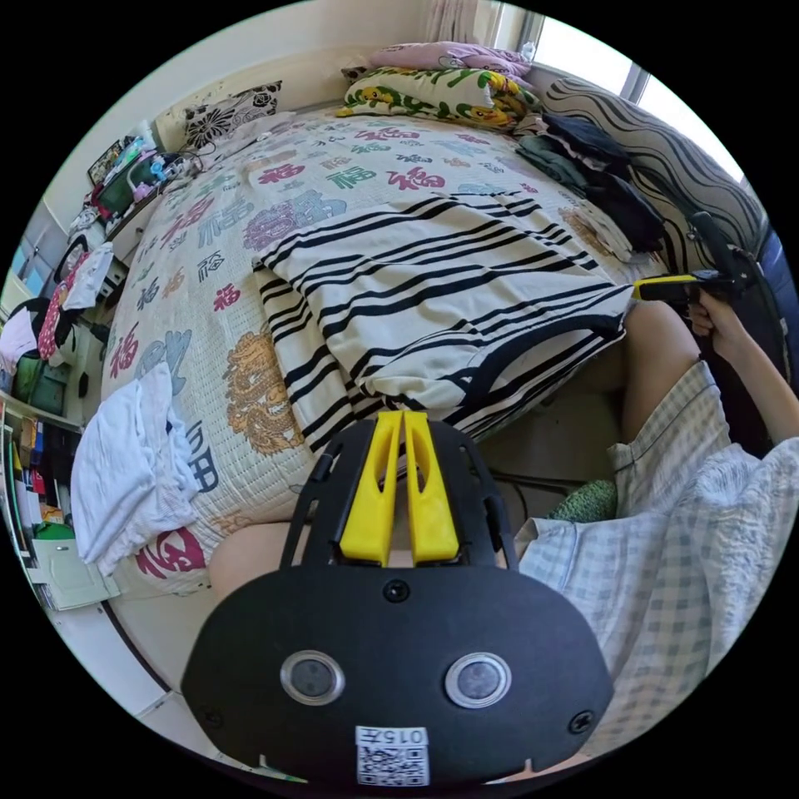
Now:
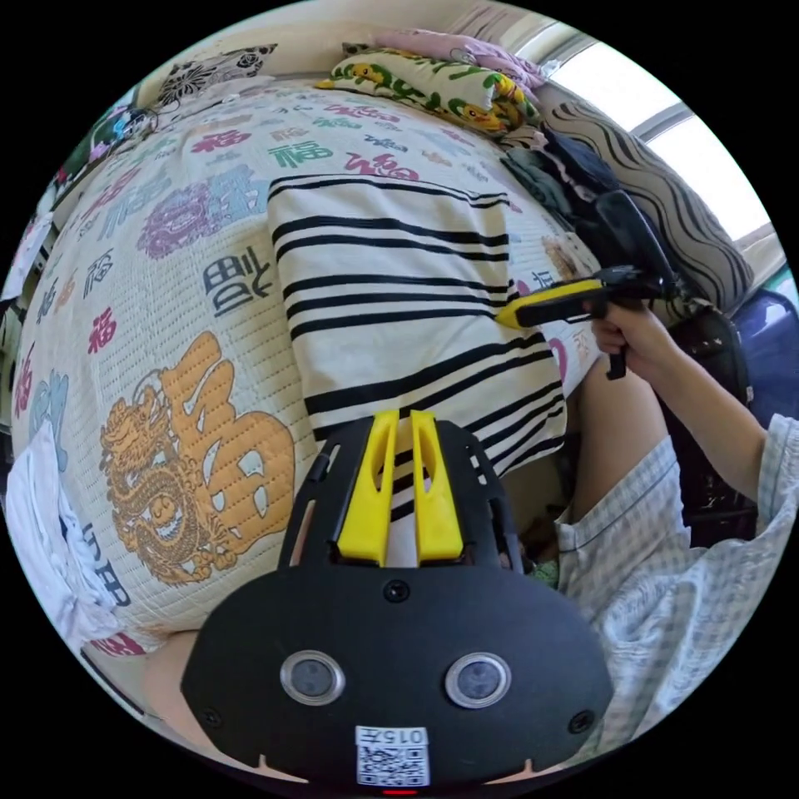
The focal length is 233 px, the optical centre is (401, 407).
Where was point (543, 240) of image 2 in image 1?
[560, 210]
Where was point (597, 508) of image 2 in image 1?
[648, 422]
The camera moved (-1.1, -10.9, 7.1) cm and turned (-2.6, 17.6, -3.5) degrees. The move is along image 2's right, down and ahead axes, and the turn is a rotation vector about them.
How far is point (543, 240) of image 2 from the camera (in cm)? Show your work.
Same point in image 1: (560, 210)
Lens distortion: too large to triangulate
Estimated depth ≈ 33.6 cm
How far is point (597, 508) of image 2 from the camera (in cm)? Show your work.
Same point in image 1: (648, 422)
Lens distortion: too large to triangulate
Estimated depth ≈ 23.1 cm
